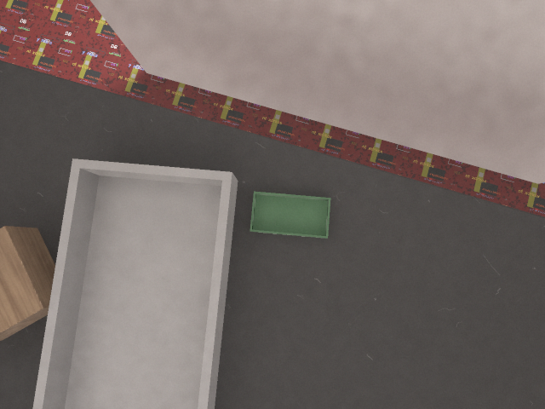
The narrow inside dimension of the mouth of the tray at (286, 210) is 3.7cm.
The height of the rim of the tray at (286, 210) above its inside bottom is 0.9cm.
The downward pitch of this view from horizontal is 83 deg.
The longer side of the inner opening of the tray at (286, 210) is 7.5cm.
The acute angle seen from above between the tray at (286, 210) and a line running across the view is 5 deg.
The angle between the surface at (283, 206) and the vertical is 90 deg.
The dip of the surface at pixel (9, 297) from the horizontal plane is 0 deg.
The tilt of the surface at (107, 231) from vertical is 90 deg.
